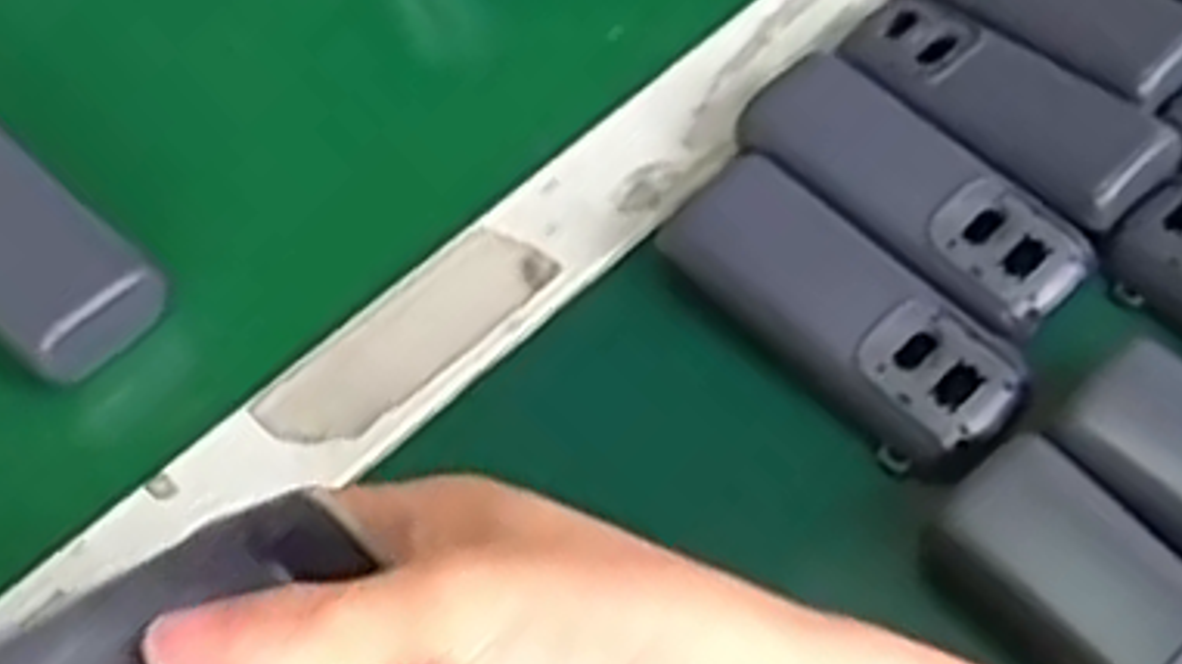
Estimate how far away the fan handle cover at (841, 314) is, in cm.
47.6
